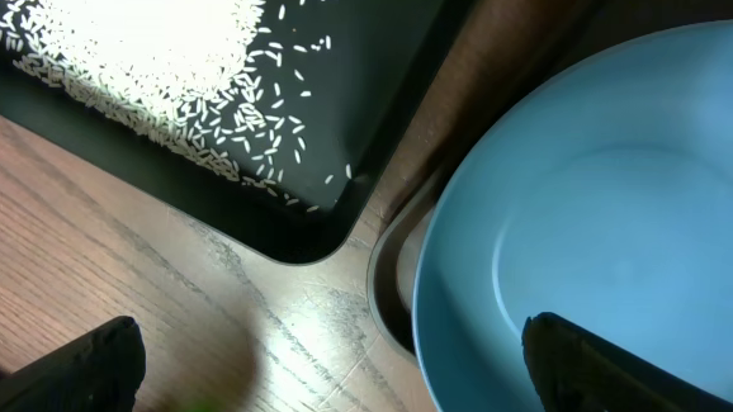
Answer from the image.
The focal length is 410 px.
Prompt: Give the up/down error between the gripper's forward axis and the black tray at x=393, y=19, measured in the wrist camera view. Report lengths in cm.
Response: 6.1 centimeters up

Prompt: Is the black tray at x=393, y=19 to the gripper's left or to its right?
Response: right

Prompt: the depth at the black tray at x=393, y=19 (cm)?
Response: 18.4 centimeters

